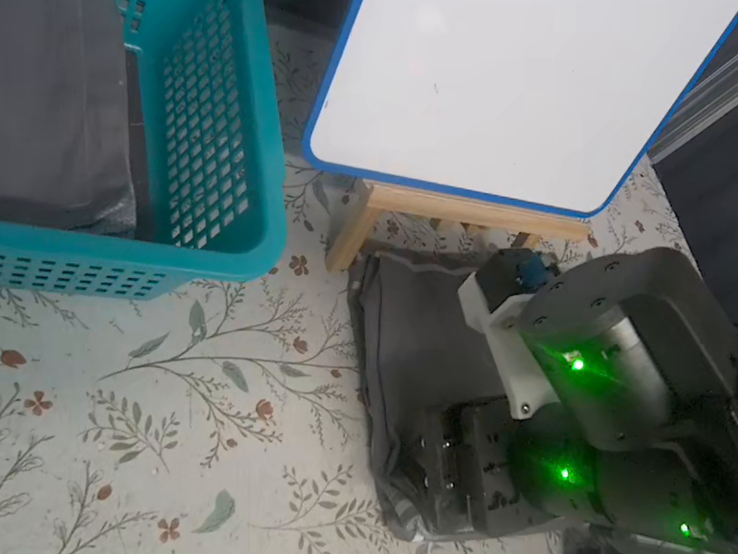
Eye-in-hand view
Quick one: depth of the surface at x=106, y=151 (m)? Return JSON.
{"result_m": 0.329}
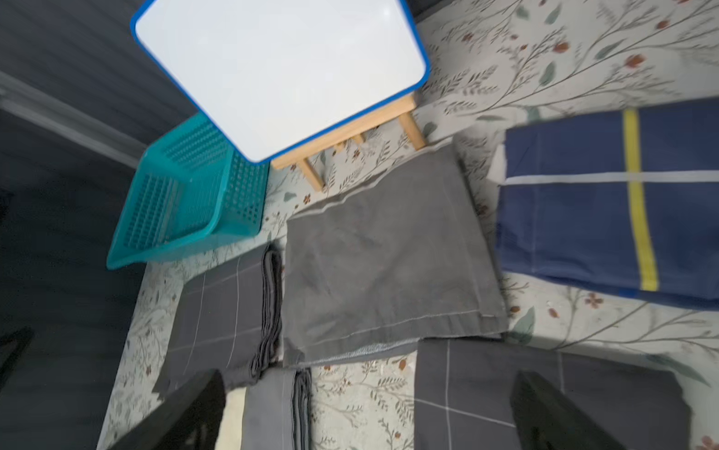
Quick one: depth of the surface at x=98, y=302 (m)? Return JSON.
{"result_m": 0.725}
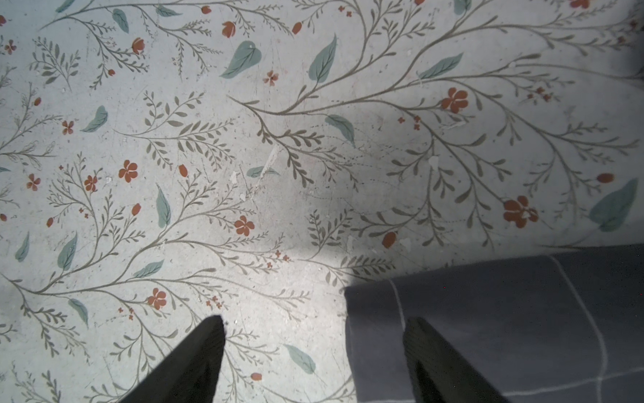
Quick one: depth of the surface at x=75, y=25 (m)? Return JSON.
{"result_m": 0.202}
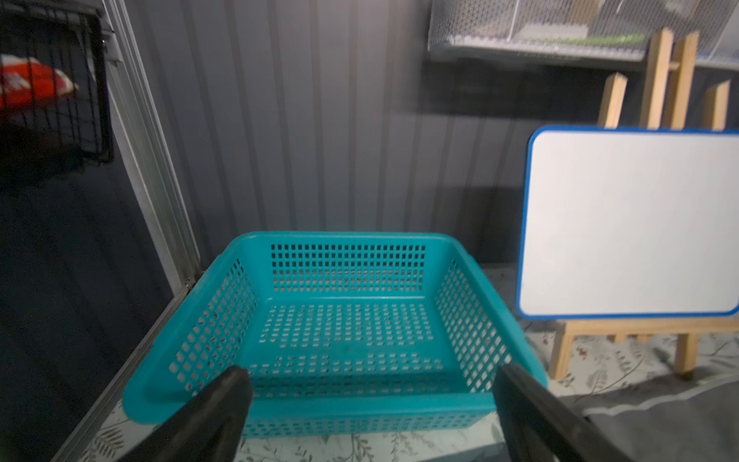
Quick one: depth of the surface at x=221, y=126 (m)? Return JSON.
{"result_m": 0.416}
